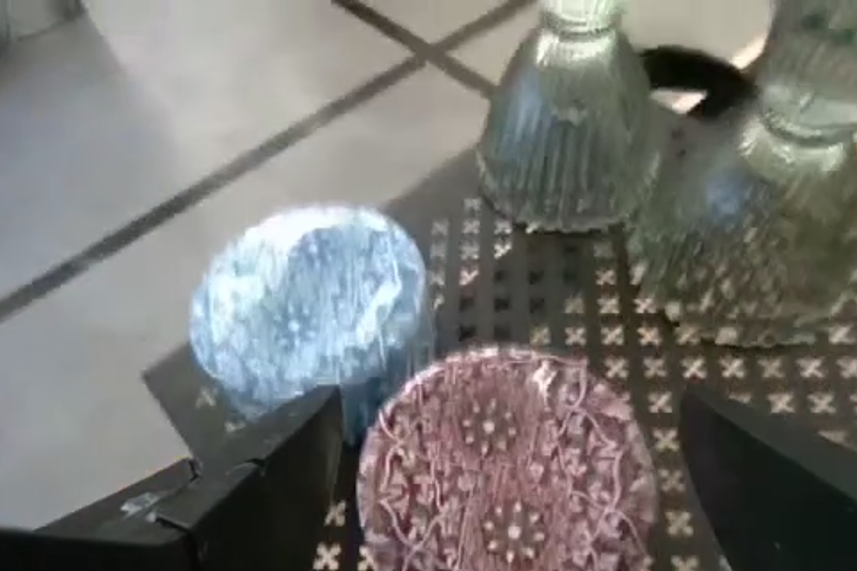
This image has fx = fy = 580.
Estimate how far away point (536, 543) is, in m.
0.104
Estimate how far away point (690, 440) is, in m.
0.103
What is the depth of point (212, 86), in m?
1.893
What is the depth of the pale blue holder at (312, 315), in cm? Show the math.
Real span ≈ 6.1 cm
Edges: (234, 409), (395, 221)
Span in pixels = √((395 - 234)² + (409 - 221)²) = 248 px
Distance from the camera = focal length × real span / span in pixels = 580 × 6.1 / 248 = 14.3 cm
